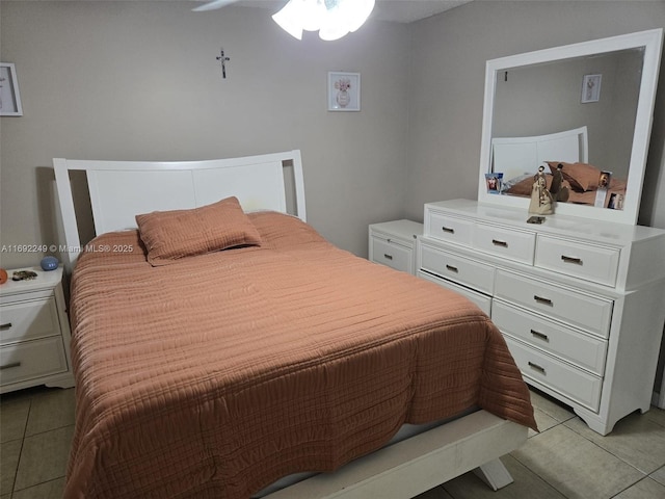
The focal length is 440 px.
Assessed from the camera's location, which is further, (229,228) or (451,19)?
(451,19)

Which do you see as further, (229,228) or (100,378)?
(229,228)

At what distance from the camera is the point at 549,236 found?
2.19m

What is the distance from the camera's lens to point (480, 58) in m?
3.01

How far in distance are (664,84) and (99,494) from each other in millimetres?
2722

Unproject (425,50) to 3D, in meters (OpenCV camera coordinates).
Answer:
(0.73, -1.55, 3.46)

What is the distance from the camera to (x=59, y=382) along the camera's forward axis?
249 centimetres

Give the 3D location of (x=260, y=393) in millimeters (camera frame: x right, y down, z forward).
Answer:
(-206, 411, 1266)

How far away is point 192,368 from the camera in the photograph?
1271 millimetres

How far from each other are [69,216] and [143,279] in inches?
34.0

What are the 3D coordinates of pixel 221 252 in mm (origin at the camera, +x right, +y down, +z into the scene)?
(-635, 15, 2541)

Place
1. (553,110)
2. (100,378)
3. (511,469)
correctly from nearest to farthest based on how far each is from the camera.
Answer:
1. (100,378)
2. (511,469)
3. (553,110)

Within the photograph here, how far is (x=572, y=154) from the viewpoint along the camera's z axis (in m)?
2.42

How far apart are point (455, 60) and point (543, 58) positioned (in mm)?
820

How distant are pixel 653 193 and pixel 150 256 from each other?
260 cm

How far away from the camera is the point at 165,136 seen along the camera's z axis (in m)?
2.90

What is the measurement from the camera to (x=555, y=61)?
8.09ft

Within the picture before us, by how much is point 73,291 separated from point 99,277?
5.4 inches

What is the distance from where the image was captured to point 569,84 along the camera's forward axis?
7.89 feet

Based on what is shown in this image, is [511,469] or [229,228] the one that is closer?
[511,469]

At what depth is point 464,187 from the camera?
3.28 m

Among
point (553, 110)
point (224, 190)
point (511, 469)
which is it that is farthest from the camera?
point (224, 190)

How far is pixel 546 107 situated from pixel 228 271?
2005 millimetres
